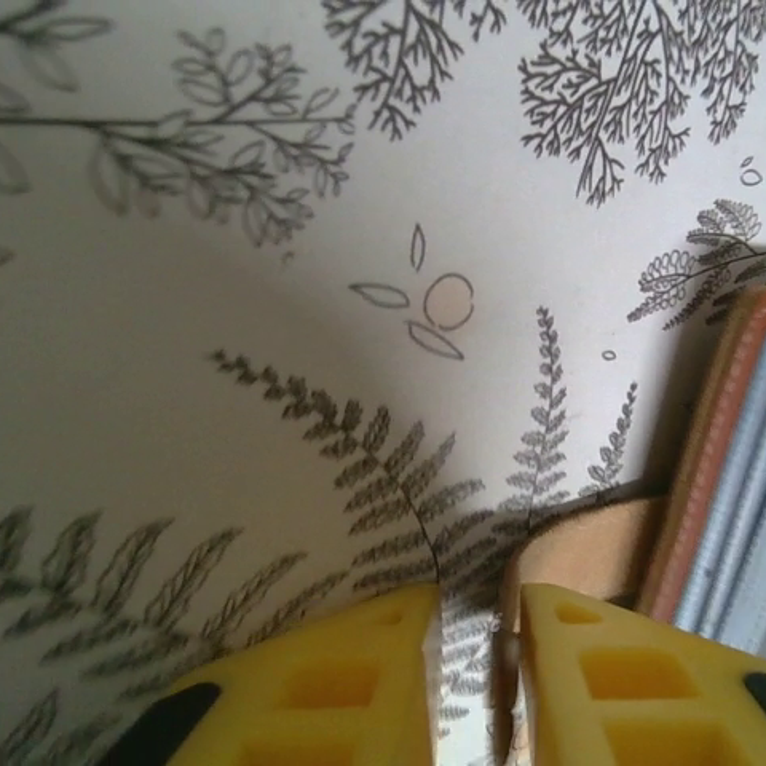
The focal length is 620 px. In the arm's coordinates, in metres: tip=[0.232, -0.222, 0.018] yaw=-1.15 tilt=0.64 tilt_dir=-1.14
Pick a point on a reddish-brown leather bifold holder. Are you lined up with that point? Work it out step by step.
Reddish-brown leather bifold holder: pixel (717, 463)
Where the gripper would land, going straight down: (457, 587)
Gap right in the image ≈ 0.048 m
Gap up in the image ≈ 0.009 m
Image right, in the arm's axes = (cos(yaw), sin(yaw)) = (cos(-1.15), sin(-1.15)) = (0.408, -0.913)
Image up, in the arm's axes = (-sin(yaw), cos(yaw)) = (0.913, 0.408)
Move = gap right * image right + gap up * image up = 0.048 * (0.408, -0.913) + 0.009 * (0.913, 0.408) = (0.028, -0.040) m
New position = tip + move = (0.232, -0.222) + (0.028, -0.040) = (0.260, -0.262) m
Length of the move = sqrt(0.028^2 + (-0.040)^2) = 0.049 m
Lined up (within 0.02 m)? 0.049 >= 0.02, so no
